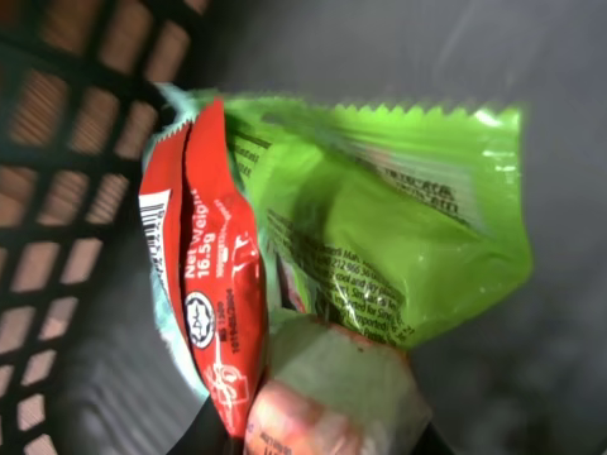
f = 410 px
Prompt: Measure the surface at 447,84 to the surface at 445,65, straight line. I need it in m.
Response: 0.007 meters

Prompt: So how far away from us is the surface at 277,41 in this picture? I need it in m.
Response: 0.182 meters

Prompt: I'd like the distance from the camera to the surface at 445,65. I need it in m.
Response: 0.162 meters

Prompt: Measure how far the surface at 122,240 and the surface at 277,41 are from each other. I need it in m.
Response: 0.125 meters

